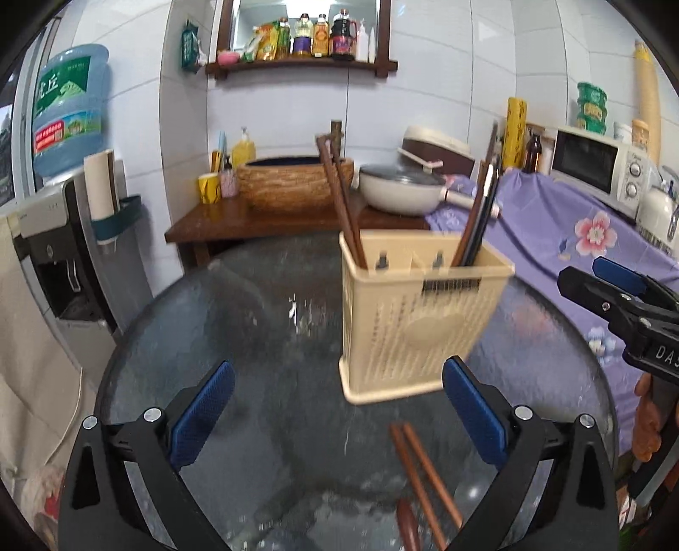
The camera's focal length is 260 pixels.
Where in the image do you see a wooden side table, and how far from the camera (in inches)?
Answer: (221, 225), 27 inches
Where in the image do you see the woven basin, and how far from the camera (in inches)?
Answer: (293, 182), 26 inches
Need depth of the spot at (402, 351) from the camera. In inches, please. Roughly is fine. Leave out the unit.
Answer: 8
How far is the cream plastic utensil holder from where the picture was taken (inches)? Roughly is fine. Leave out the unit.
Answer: 8
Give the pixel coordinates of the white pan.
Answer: (399, 191)
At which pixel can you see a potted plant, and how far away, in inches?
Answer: Not in the image.
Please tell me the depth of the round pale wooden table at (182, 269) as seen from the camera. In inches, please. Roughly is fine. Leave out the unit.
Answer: Round pale wooden table not found.
